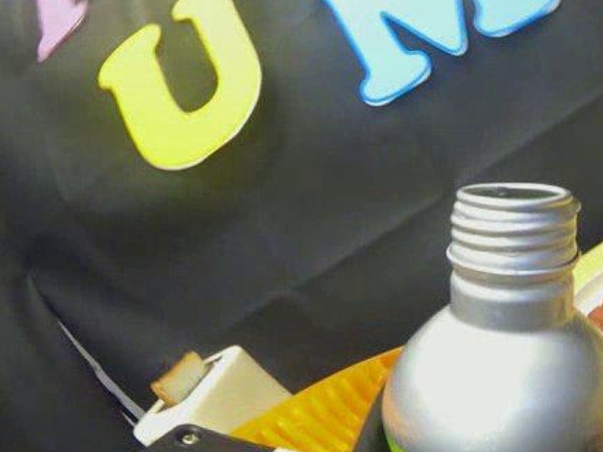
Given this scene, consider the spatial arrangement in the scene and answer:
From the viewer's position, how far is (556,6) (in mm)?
512

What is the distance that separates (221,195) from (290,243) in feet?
0.451

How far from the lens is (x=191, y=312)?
76.2 cm

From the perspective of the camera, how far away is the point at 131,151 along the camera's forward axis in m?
0.748

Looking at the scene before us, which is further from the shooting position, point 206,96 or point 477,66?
point 206,96

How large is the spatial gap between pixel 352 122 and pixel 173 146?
304 mm

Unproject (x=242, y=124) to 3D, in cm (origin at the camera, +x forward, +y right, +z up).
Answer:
(67.7, -9.8, 16.9)

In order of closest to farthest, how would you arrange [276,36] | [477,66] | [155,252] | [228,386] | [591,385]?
[591,385], [228,386], [477,66], [276,36], [155,252]

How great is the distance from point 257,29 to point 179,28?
161 mm

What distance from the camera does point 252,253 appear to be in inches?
27.77

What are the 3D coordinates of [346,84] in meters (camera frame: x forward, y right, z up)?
(0.623, 0.056, 0.230)

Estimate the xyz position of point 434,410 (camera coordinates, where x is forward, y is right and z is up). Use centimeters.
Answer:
(9.4, 2.6, -4.9)

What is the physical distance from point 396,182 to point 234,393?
388mm

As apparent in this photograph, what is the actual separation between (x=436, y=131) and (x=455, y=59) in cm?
12.3

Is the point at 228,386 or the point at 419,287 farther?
the point at 419,287

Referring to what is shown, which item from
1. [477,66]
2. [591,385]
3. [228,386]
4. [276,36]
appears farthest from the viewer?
[276,36]

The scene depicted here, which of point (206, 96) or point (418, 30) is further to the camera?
point (206, 96)

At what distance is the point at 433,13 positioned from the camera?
57.1cm

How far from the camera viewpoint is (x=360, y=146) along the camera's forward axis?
2.063 feet

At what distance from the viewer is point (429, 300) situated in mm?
636

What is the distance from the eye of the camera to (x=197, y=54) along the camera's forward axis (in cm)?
69.3

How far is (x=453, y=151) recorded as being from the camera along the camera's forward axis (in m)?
0.591

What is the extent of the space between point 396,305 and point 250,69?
46.0 cm
